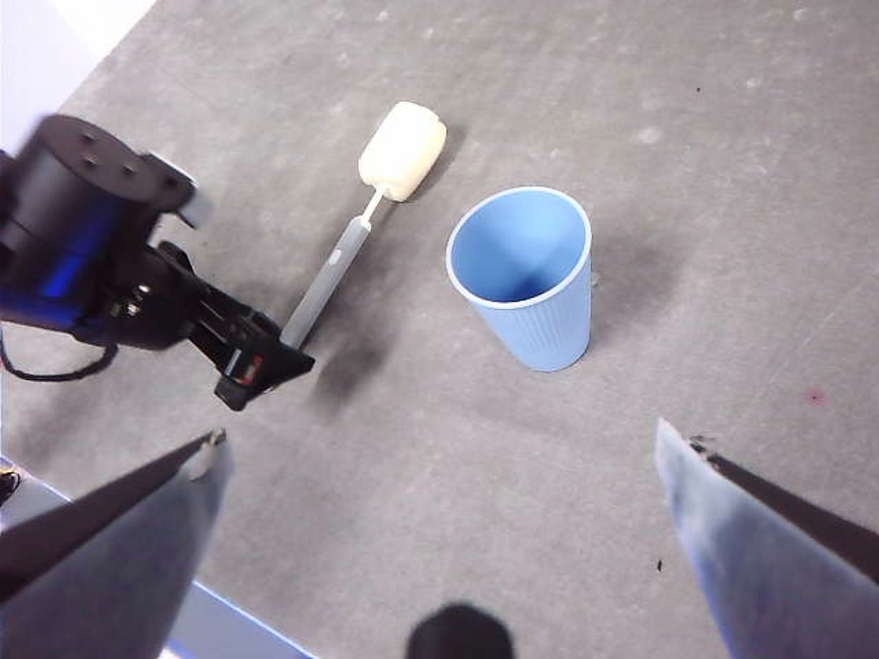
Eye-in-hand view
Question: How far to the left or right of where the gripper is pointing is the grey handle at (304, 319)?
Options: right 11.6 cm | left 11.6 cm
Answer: left 11.6 cm

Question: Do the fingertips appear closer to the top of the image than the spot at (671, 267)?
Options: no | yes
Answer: no

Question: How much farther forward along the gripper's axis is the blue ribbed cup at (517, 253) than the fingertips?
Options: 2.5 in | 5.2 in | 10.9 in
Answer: 10.9 in

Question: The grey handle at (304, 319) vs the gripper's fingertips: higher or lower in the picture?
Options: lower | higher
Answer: higher

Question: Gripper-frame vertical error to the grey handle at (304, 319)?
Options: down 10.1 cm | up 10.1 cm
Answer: down 10.1 cm

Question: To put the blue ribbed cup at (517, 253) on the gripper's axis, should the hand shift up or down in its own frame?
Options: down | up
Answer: down

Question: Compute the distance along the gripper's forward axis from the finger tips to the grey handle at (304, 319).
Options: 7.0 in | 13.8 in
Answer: 13.8 in

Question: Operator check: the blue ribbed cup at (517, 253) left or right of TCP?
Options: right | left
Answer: right

